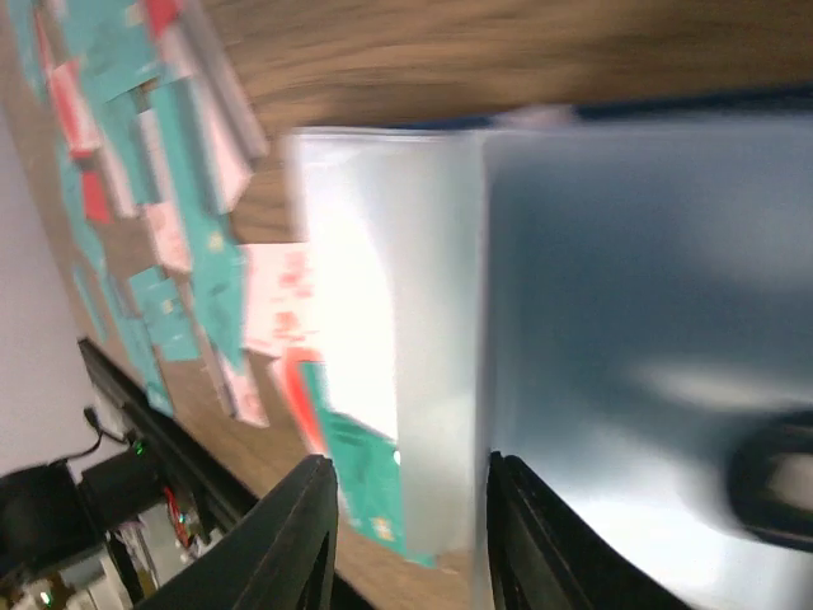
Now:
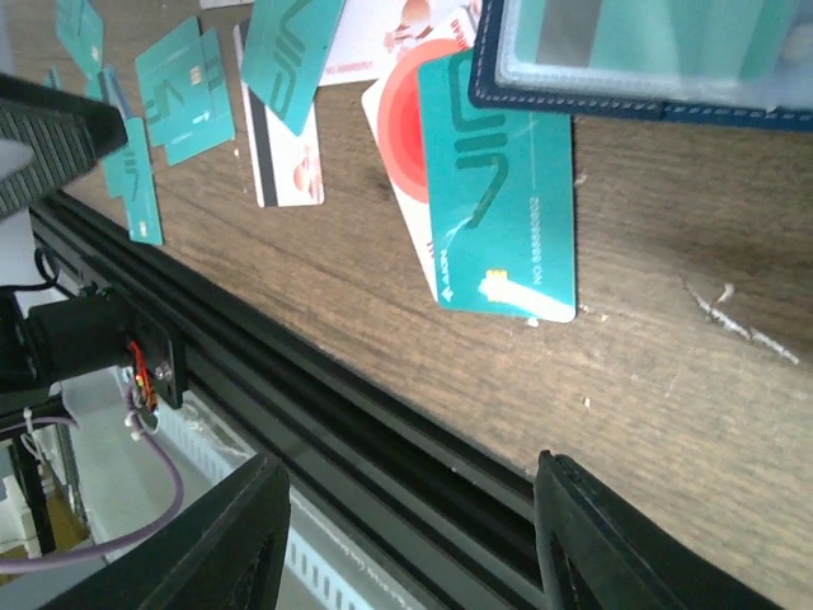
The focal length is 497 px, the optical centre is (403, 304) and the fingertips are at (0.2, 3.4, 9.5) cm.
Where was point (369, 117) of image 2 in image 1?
[279, 383]
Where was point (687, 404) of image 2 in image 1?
out of view
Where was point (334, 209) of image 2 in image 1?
[277, 434]
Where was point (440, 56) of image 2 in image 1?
[310, 360]
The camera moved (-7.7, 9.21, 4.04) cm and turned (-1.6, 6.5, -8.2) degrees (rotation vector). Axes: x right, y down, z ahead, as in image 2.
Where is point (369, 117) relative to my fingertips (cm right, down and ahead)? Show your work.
In image 1: (279, 383)
Lens distortion: small
Without the rotation = (279, 383) rotated by (1.6, -6.5, 8.2) degrees = (208, 348)
Parallax in y = 348 - 117 = 231 px
Pixels from centre = 348 - 304 = 44 px
Depth = (focal length * move down - pixels from centre * move ahead) / parallax = (497 * 9.21 - 44 * 4.04) / 231 = (4577.37 - 177.76) / 231 = 4399.61 / 231 = 19.0 cm
Right of the camera = (x - centre x) * depth / focal length = (369 - 403) * 19.0 / 497 = -1.3 cm
Down from the camera = (y - centre y) * depth / focal length = (117 - 304) * 19.0 / 497 = -7.1 cm
From the fingertips = (right, down, depth) - fingertips = (-1.3, -7.1, 19.0) - (0.2, 3.4, 9.5) = (-1.5, -10.5, 9.5) cm
If I closed now, would that point be between the fingertips? no
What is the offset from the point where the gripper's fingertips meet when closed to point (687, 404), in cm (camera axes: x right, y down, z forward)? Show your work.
In image 1: out of view, so can't triangulate
Estimated depth ≈ 13.6 cm
Right of the camera = (x - centre x) * depth / focal length = (687 - 403) * 13.6 / 497 = 7.8 cm
Down from the camera = (y - centre y) * depth / focal length = (404 - 304) * 13.6 / 497 = 2.7 cm
From the fingertips = (right, down, depth) - fingertips = (7.8, 2.7, 13.6) - (0.2, 3.4, 9.5) = (7.6, -0.7, 4.1) cm
If I closed now, would that point be between the fingertips? no
